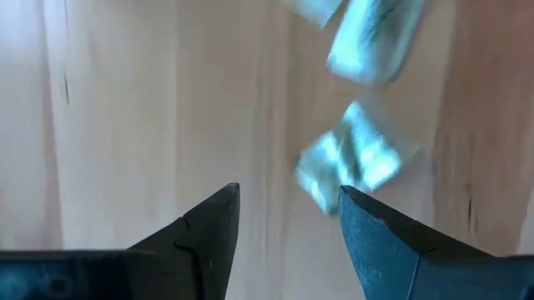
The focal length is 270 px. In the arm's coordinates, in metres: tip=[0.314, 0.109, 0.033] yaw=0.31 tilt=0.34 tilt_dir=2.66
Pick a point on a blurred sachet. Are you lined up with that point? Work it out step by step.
Blurred sachet: at (355, 158)
Going straight down, the gripper lands at: (304, 181)
Offset right in the image ~ 0.025 m
Offset up in the image ~ 0.013 m
Image right, in the arm's axes = (cos(yaw), sin(yaw)) = (cos(0.31), sin(0.31)) = (0.952, 0.305)
Image up, in the arm's axes = (-sin(yaw), cos(yaw)) = (-0.305, 0.952)
Move = offset right * image right + offset up * image up = 0.025 * (0.952, 0.305) + 0.013 * (-0.305, 0.952) = (0.020, 0.020) m
Target = tip + move = (0.314, 0.109) + (0.020, 0.020) = (0.334, 0.129) m
Length of the move = sqrt(0.020**2 + 0.020**2) = 0.028 m
Lined up (within 0.02 m)? 0.028 >= 0.02, so no
